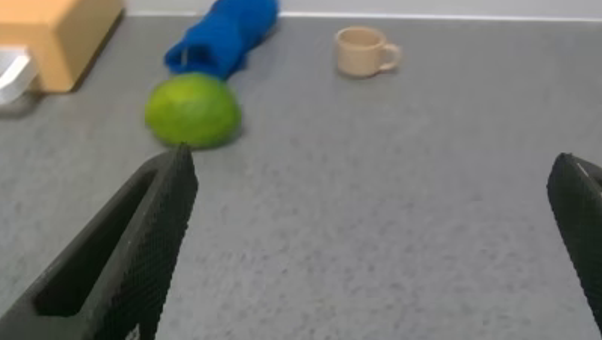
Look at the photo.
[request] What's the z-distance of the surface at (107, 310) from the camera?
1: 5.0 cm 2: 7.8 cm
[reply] 2
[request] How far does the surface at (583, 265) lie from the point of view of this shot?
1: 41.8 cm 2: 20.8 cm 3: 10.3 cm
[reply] 3
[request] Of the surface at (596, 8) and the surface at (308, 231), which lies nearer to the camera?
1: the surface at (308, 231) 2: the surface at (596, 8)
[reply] 1
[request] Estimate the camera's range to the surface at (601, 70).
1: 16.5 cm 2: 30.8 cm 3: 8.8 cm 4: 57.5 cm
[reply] 4
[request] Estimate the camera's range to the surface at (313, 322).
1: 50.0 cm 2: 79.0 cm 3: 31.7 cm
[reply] 3
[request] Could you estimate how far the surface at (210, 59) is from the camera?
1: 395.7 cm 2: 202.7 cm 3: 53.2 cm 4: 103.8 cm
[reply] 3
